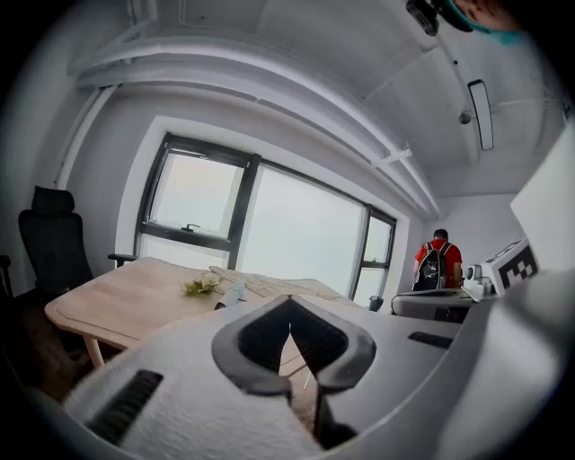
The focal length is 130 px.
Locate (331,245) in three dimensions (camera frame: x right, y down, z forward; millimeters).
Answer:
(572, 219, 1702)

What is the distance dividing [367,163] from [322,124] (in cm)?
74.2

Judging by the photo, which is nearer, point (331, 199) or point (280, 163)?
point (280, 163)

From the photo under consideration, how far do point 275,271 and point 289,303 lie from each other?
1.38m

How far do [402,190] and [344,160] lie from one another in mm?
1137

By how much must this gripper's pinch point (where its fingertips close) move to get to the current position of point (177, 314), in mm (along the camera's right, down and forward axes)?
(-394, 249, 239)

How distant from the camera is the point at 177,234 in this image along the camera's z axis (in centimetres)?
100.2

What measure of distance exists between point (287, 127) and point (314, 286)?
1.36m

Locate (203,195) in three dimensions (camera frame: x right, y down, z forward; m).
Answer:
(-0.783, -0.312, 1.127)

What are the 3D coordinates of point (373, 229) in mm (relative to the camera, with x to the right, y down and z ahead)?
(1406, 11, 2020)

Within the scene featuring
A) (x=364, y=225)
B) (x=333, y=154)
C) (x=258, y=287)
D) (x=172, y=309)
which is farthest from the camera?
(x=364, y=225)

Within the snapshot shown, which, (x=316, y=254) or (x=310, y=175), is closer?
(x=310, y=175)

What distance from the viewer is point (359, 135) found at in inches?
37.96

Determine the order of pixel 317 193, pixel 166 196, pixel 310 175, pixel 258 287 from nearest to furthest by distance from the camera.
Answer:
pixel 258 287 → pixel 166 196 → pixel 310 175 → pixel 317 193

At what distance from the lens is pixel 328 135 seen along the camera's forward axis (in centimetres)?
105.0

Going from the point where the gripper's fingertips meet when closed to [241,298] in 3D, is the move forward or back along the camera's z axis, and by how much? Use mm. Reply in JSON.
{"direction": "forward", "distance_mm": 482}

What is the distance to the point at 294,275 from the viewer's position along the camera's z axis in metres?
1.50

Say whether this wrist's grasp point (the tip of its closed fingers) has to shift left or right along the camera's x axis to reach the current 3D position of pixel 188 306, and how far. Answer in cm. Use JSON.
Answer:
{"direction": "left", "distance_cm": 39.5}

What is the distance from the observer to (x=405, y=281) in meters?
2.01

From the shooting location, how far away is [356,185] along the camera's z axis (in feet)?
4.56

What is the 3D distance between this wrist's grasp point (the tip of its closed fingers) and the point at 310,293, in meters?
0.81

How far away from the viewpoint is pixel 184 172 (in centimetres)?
104.1

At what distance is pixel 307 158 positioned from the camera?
112.9 centimetres

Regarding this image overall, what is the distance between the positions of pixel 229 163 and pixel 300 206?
86.2 centimetres

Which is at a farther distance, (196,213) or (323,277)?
(323,277)

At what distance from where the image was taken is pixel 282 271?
144.7 centimetres

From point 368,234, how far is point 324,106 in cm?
185.7
